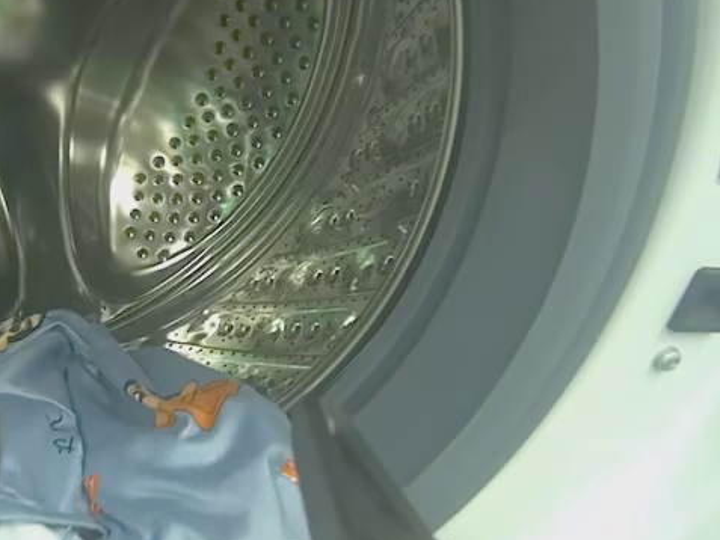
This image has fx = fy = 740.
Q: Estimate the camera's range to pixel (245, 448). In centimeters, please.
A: 24.0
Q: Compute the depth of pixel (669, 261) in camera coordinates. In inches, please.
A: 9.7
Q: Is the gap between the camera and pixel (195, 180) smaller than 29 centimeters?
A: no
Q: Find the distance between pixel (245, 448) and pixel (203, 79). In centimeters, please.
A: 35.0
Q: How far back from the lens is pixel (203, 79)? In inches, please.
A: 20.6
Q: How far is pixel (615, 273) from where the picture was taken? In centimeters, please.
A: 23.7
